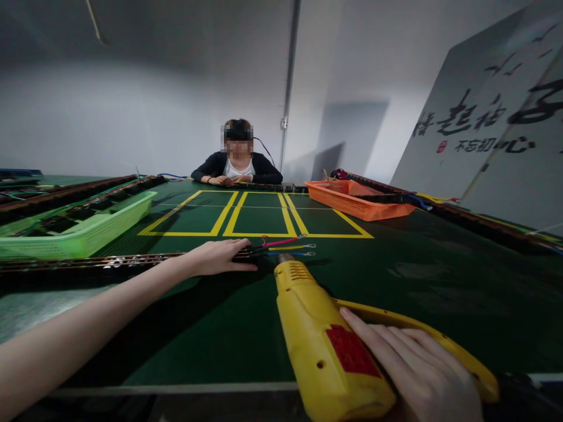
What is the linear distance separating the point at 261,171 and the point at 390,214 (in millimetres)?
895

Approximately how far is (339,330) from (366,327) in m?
0.03

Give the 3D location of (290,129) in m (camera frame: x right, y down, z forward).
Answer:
(0.109, -1.423, 2.478)

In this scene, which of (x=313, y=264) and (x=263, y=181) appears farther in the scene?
(x=263, y=181)

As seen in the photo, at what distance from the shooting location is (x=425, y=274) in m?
0.38

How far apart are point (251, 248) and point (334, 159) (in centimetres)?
302.6

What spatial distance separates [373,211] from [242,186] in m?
0.69

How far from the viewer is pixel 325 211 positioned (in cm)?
74.2

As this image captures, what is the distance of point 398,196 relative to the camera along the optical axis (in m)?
0.52

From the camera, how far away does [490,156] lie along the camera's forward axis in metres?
0.96

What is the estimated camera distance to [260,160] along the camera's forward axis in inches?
50.33

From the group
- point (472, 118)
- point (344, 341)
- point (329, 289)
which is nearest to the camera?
point (344, 341)

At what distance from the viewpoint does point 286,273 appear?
277 millimetres

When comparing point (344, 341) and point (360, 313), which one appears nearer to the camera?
point (344, 341)

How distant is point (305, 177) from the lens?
8.733 feet

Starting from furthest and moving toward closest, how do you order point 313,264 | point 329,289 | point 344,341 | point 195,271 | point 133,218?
1. point 133,218
2. point 313,264
3. point 329,289
4. point 195,271
5. point 344,341

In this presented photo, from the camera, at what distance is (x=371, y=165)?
3.40m

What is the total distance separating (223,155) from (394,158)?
3.44 meters

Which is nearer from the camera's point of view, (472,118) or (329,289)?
(329,289)

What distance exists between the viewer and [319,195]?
804mm

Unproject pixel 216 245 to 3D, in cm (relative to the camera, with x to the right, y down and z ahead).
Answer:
(-11.2, 7.9, 31.6)

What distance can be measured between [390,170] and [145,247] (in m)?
4.23

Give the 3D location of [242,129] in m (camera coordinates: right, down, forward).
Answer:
(-0.252, -0.695, 1.184)
